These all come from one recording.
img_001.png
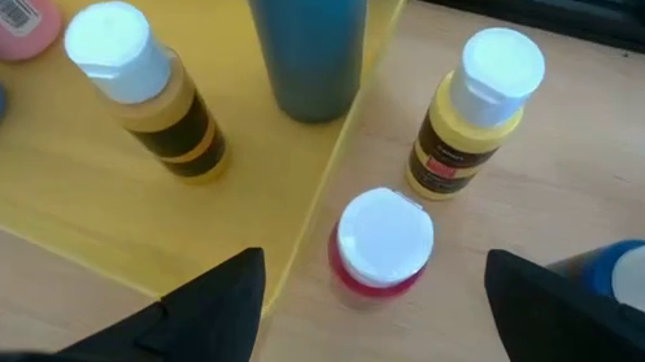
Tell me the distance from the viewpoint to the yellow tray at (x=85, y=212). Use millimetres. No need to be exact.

226 mm, roughly.

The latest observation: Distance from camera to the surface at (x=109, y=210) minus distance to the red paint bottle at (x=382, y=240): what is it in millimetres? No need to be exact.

Roughly 109 mm.

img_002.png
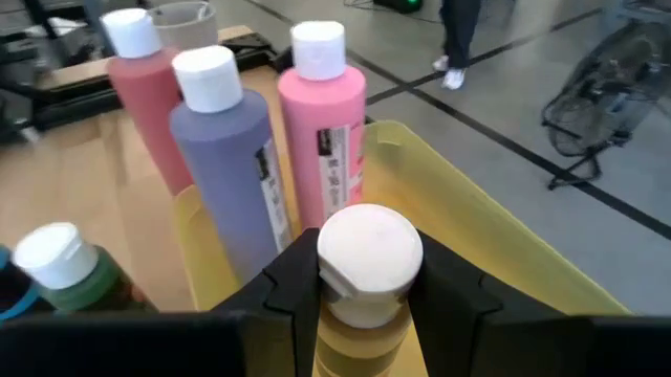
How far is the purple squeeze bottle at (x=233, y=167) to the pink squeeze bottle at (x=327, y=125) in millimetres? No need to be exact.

Somewhere around 54 mm.

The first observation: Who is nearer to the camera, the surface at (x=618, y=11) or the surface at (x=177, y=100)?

Closer: the surface at (x=177, y=100)

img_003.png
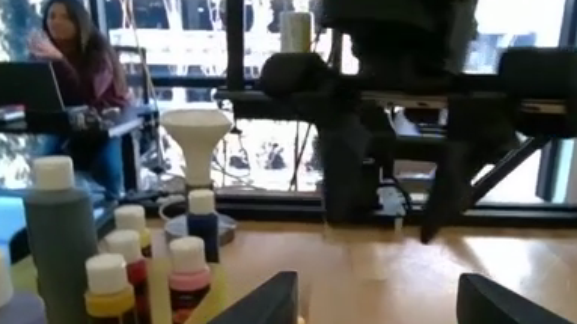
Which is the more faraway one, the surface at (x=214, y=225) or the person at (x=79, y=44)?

The person at (x=79, y=44) is deeper.

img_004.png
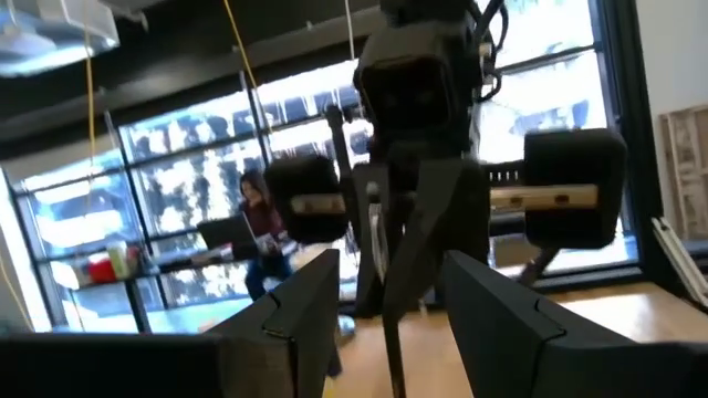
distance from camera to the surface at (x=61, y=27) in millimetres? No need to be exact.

Roughly 2673 mm from the viewpoint.

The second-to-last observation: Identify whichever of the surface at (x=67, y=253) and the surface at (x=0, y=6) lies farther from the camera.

The surface at (x=0, y=6) is deeper.

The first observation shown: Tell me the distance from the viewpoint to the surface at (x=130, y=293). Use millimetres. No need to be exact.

The surface at (x=130, y=293) sits about 211 mm away.

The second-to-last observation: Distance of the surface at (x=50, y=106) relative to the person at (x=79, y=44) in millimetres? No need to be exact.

That's roughly 493 mm.

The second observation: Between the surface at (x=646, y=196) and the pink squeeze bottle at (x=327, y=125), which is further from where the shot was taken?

The surface at (x=646, y=196) is more distant.

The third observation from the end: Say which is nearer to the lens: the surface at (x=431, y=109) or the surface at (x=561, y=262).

The surface at (x=561, y=262), it seems.

